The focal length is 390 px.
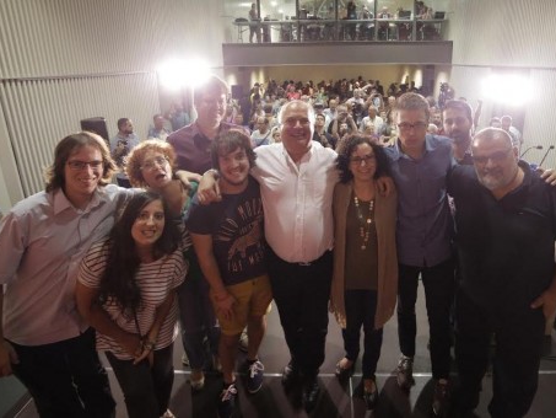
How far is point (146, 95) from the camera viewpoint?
8.42m

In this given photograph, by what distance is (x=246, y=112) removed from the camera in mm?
13395

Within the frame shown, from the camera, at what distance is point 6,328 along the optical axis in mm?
1983

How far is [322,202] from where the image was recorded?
2.18m

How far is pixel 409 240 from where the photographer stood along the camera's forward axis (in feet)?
7.29

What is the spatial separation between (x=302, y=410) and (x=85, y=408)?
1268 mm

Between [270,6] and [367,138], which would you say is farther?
[270,6]

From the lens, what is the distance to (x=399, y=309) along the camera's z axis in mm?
2520

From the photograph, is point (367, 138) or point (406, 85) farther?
point (406, 85)

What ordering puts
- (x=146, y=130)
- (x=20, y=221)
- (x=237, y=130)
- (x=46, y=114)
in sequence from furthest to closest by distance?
(x=146, y=130)
(x=46, y=114)
(x=237, y=130)
(x=20, y=221)

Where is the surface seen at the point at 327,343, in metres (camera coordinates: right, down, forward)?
(0.41, 1.11, 3.18)

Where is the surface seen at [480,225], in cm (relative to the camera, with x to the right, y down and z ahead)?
(106, 9, 193)

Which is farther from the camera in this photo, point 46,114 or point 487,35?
point 487,35

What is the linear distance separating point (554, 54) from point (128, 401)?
25.7 feet

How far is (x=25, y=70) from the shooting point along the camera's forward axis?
5.25 meters

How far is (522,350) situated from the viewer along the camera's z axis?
194 centimetres

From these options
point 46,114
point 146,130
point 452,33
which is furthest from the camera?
point 452,33

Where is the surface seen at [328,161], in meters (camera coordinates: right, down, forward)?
(0.29, -0.27, 2.21)

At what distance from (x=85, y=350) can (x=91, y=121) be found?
457 cm

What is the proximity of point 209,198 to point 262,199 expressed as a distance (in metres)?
0.34

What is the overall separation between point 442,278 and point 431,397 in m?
0.91

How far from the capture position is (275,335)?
3.37 meters

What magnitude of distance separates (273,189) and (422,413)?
1771 mm
